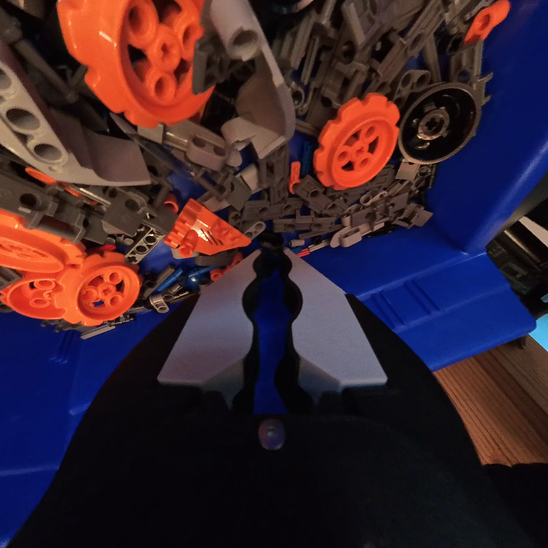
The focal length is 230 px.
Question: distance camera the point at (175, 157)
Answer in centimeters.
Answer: around 9.3 cm

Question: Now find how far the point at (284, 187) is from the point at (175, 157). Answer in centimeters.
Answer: around 5.1 cm

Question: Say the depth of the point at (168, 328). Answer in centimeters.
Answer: around 7.9 cm

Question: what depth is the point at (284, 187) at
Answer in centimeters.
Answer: around 11.7 cm

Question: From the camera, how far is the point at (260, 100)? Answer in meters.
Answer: around 0.076 m

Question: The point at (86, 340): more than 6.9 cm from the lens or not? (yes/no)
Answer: yes

